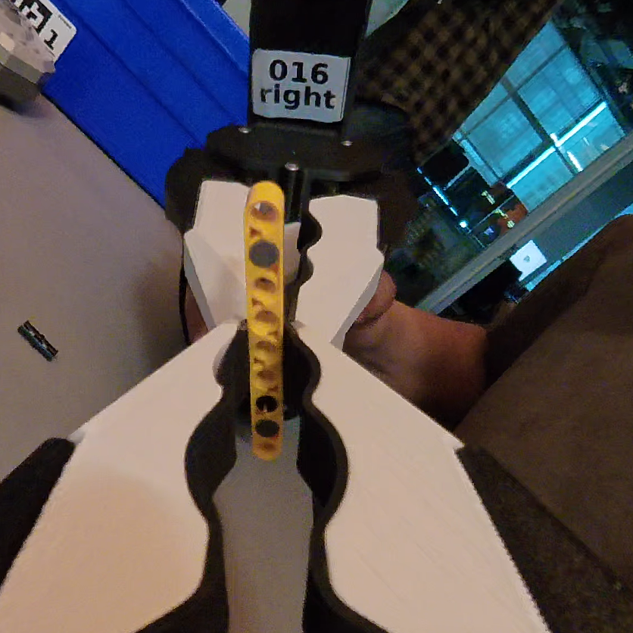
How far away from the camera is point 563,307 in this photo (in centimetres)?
38.1

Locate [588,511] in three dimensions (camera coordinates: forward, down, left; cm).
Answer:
(23.9, 7.8, -10.6)

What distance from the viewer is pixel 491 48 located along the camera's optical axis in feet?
5.961

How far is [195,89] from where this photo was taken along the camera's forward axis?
391 mm

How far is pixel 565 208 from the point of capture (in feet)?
12.898

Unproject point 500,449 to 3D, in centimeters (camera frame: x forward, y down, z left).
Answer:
(29.5, 6.6, -8.8)

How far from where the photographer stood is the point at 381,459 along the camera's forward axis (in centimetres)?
9.1

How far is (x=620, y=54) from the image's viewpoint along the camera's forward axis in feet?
16.808

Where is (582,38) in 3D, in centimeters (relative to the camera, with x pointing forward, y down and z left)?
(544.8, -220.5, -214.7)

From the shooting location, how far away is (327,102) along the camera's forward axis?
0.886 feet

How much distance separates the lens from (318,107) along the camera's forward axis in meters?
0.272

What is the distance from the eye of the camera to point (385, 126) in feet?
6.266
